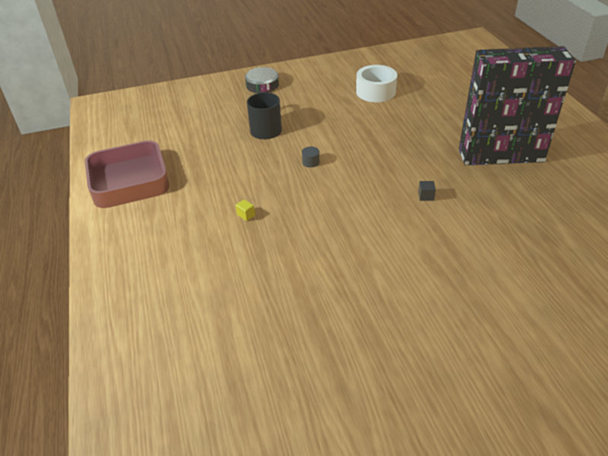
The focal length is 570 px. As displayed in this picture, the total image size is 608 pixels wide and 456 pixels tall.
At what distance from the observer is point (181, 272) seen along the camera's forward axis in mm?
1006

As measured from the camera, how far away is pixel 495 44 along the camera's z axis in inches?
63.18

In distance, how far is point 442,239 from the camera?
104.4 cm

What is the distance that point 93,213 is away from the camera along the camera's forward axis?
113.0cm

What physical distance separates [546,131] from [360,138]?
15.19 inches

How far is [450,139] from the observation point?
1.274 meters

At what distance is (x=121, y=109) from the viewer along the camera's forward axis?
1.418 meters

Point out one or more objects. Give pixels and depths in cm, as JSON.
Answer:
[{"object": "cylinder", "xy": [310, 156], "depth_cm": 119.7}, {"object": "block", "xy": [245, 210], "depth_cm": 108.1}, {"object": "box", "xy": [514, 104], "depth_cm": 110.4}]

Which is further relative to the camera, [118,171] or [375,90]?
[375,90]

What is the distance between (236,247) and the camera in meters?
1.047

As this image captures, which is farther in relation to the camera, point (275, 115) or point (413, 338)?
point (275, 115)

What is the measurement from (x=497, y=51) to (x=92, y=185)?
0.839 metres

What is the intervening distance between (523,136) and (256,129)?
56.5cm

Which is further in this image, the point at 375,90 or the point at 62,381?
the point at 62,381

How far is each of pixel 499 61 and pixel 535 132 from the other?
0.601 ft

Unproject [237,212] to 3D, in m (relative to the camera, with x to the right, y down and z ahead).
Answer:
(-0.128, -0.030, 1.105)

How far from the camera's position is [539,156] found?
1190mm

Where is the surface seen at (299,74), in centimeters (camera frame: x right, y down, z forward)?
(-1.1, -40.5, 151.6)
